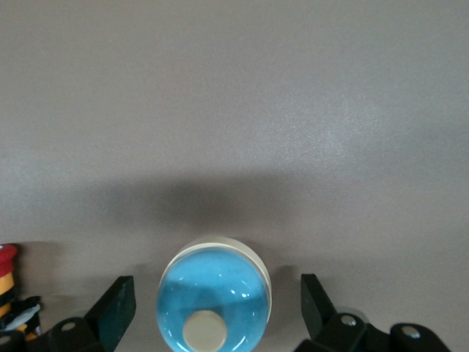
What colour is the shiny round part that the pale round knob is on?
Blue

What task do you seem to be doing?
Reaching for a bell-like object

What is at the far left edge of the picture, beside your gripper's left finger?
A red, yellow and black striped object

